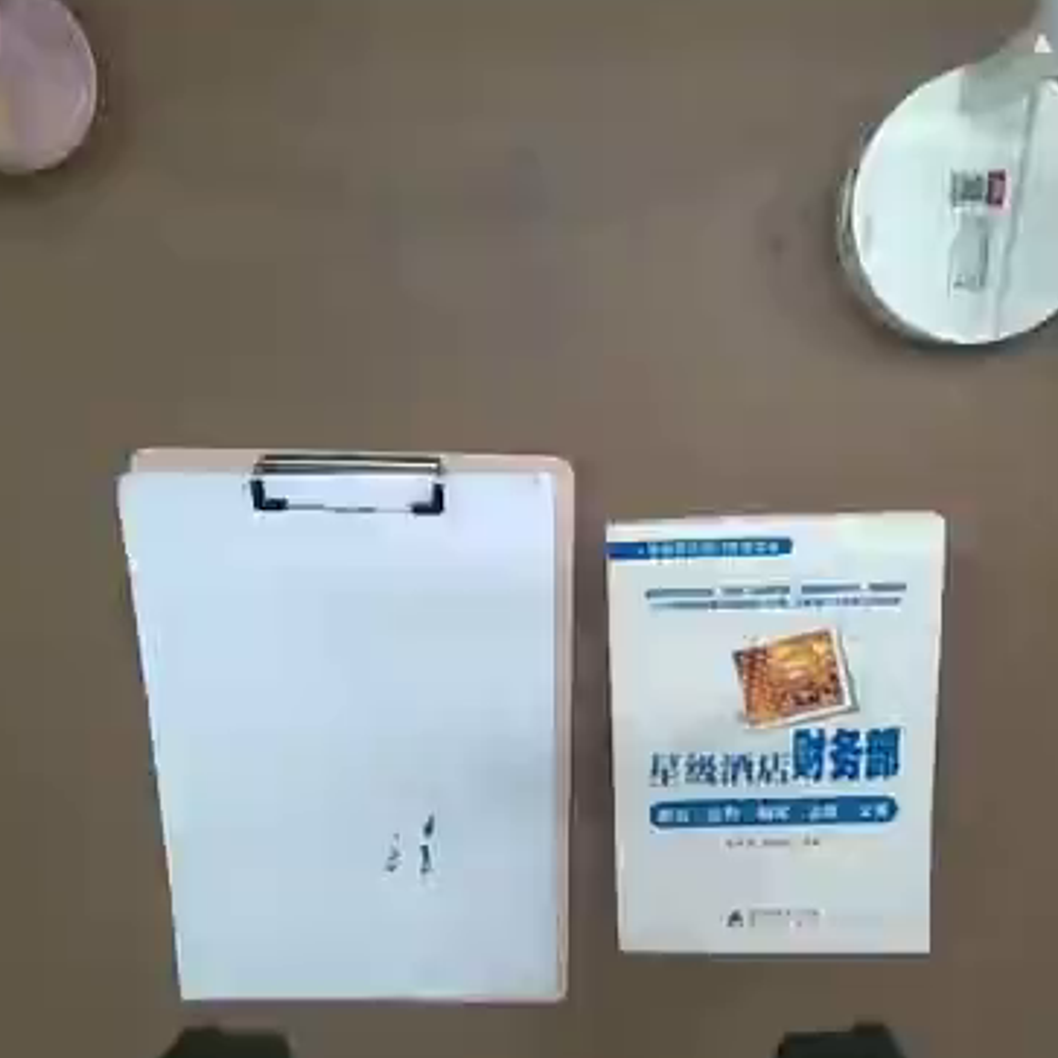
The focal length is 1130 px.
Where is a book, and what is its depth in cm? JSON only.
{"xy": [773, 639], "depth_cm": 58.0}
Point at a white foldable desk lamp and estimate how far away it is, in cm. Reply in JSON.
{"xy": [983, 187], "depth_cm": 50.8}
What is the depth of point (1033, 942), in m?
0.650
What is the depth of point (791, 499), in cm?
57.5
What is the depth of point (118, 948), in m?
0.647
